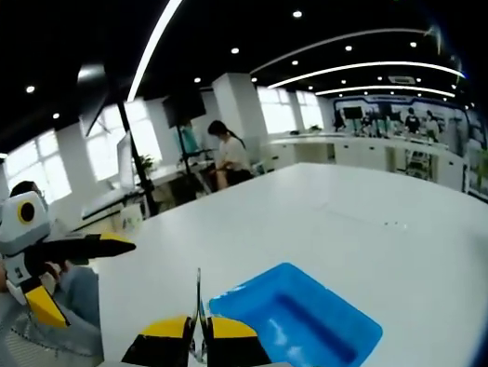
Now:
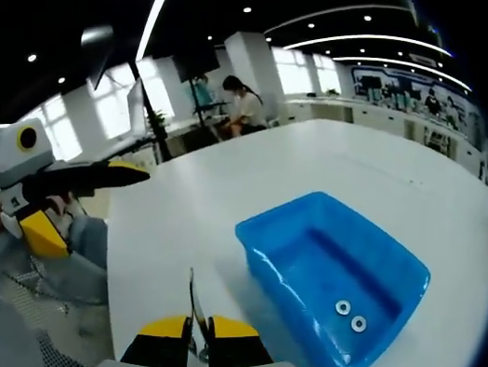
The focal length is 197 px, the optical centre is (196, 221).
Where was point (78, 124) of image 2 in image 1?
[69, 162]
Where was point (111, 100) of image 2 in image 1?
[101, 141]
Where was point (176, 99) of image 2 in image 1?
[164, 143]
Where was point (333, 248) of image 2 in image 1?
[299, 309]
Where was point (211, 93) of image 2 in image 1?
[197, 140]
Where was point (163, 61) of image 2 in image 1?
[153, 103]
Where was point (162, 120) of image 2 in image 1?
[150, 165]
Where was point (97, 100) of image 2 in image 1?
[88, 140]
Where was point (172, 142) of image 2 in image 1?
[159, 190]
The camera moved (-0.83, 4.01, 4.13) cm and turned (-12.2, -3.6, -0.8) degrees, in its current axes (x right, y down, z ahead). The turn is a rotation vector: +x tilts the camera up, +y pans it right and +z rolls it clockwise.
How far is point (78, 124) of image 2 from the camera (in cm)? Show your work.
In image 1: (69, 162)
Lens distortion: too large to triangulate
Depth by eye ≈ 312.5 cm
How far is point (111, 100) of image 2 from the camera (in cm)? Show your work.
In image 1: (101, 141)
Lens distortion: too large to triangulate
Depth by eye ≈ 315.3 cm
